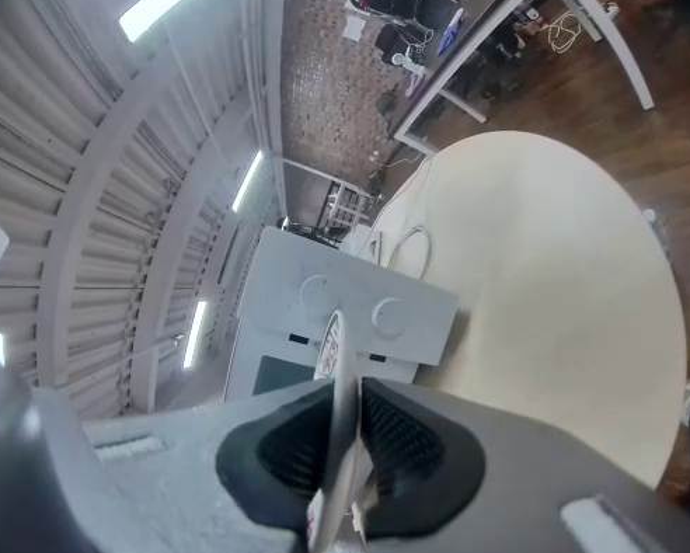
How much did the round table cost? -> I can't tell the table's price from a photo.
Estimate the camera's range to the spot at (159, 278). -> 2.2 m
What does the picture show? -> A gripper holds a thin, pale object in front of a light grey box with round knobs on a round, cream-coloured table, in a room with a brick wall and a ribbed ceiling with bright strip lights.
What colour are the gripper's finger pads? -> Black.
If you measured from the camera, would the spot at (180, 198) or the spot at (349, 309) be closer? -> The spot at (349, 309)
